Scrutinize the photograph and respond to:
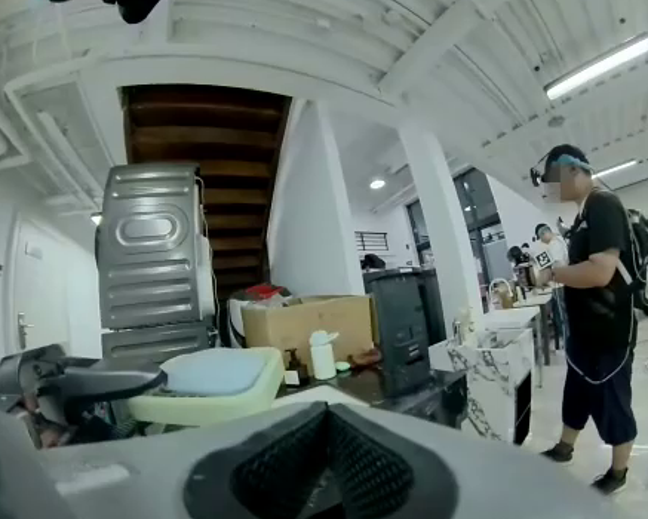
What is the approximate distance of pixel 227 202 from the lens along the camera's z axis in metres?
2.098

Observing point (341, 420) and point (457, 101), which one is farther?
point (457, 101)

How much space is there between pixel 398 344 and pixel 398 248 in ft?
17.845

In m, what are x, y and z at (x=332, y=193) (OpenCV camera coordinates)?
(0.060, -0.445, 1.499)

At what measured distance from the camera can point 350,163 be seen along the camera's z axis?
14.991 ft

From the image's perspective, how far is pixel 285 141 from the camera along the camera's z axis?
7.210ft

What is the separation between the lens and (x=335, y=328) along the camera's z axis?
984 millimetres

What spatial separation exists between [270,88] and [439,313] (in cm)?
231.7

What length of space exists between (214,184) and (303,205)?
0.925 metres

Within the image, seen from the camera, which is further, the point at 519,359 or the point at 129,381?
the point at 519,359

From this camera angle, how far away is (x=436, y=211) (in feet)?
5.732

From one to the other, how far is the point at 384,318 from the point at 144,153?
2.361 meters

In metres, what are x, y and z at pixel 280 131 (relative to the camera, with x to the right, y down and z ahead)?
(-0.375, -1.151, 1.885)

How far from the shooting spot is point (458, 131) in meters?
2.455

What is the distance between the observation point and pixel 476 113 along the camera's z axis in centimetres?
213.0

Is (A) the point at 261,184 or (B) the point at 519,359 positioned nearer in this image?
(B) the point at 519,359

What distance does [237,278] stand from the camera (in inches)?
108.91

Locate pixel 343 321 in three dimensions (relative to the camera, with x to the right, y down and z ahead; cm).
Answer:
(9.1, 28.5, 100.9)

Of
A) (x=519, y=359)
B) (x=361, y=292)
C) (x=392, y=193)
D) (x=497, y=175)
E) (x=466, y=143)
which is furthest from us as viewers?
(x=392, y=193)

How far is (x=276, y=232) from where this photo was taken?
271.1cm

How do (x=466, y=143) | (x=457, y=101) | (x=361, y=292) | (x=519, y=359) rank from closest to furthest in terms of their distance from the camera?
(x=519, y=359) < (x=361, y=292) < (x=457, y=101) < (x=466, y=143)

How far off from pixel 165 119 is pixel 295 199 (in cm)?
132.2

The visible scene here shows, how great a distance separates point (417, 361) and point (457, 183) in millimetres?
6316
